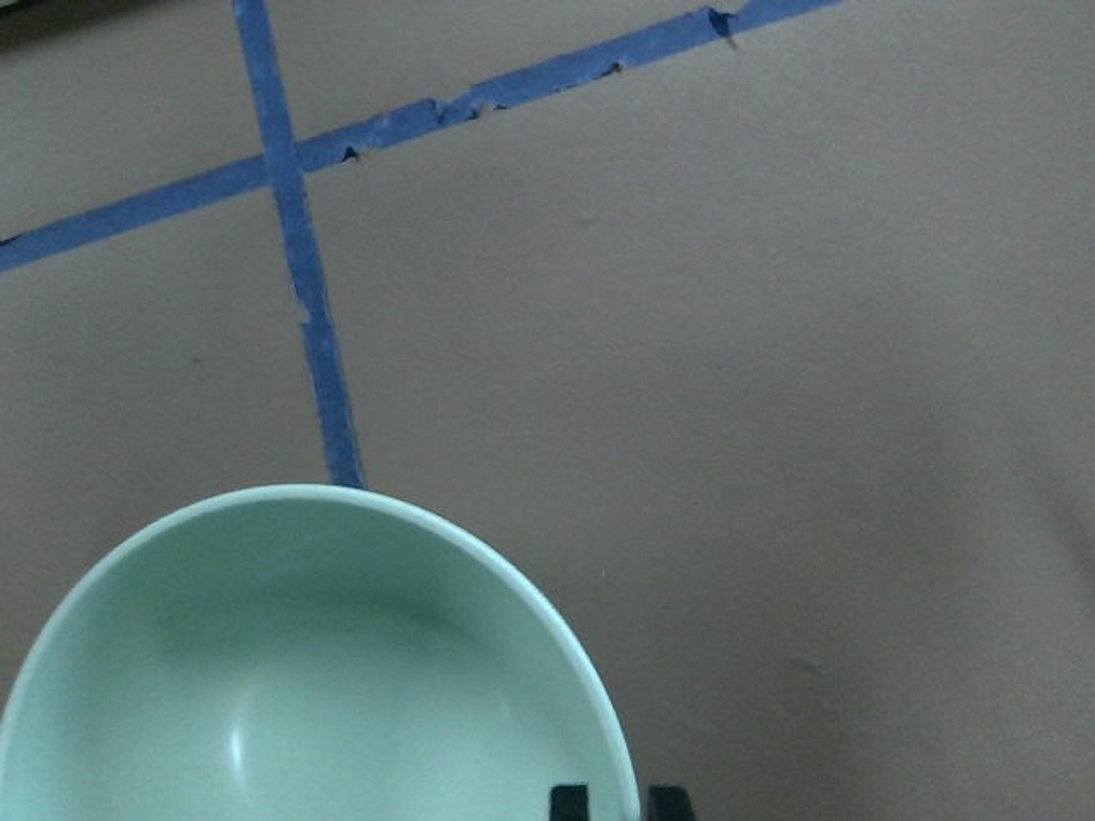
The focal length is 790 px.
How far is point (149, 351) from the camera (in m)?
0.226
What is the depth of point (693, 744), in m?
0.193
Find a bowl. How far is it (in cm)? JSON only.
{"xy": [295, 650], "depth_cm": 19.9}
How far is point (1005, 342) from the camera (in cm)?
18.8
